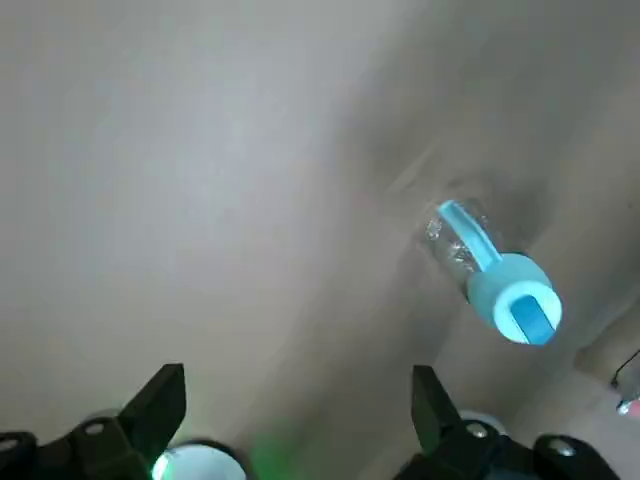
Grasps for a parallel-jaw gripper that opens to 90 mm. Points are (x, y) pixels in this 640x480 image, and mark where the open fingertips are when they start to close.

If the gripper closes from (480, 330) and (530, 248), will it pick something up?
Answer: Yes

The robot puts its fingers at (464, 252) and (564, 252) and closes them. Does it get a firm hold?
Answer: No

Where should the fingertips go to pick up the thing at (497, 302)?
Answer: [[469, 321], [550, 260]]

